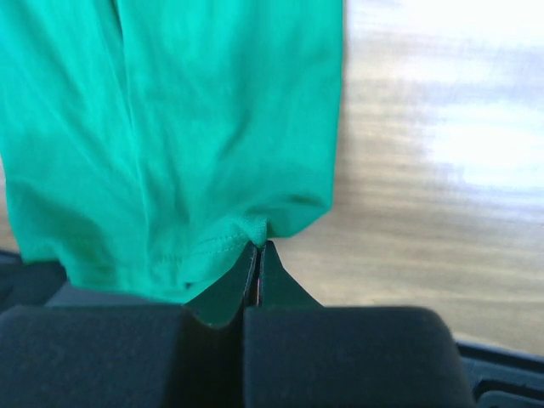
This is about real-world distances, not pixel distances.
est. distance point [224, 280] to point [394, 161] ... 10.8cm
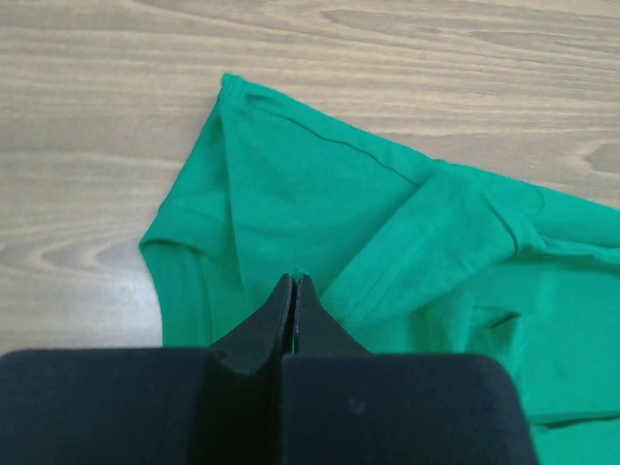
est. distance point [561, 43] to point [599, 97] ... 5.2cm
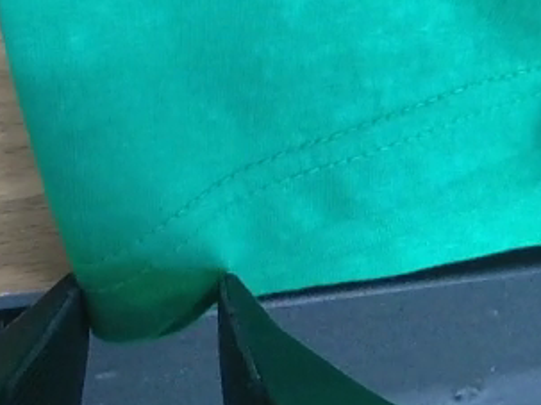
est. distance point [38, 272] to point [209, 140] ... 4.6cm
